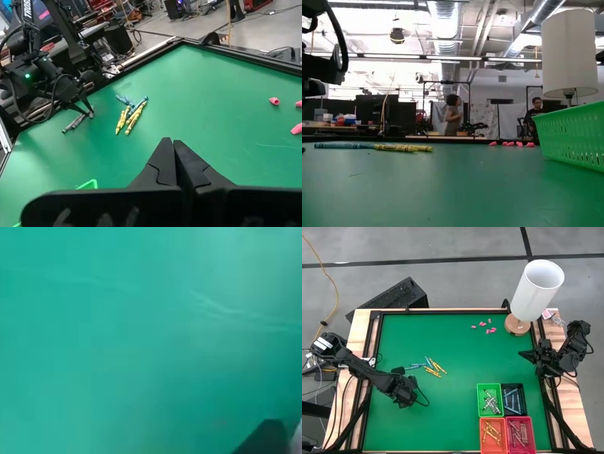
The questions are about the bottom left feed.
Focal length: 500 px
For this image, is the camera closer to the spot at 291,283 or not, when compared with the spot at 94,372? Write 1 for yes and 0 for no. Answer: 1
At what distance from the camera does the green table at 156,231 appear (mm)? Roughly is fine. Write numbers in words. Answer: one hundred nineteen millimetres
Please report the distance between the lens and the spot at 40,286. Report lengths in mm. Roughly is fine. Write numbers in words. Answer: one hundred thirty-two millimetres
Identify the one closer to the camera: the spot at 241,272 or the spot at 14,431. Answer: the spot at 241,272
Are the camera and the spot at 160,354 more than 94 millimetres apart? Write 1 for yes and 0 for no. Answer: 1
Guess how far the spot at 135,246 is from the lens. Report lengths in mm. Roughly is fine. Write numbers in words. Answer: one hundred twenty-two millimetres
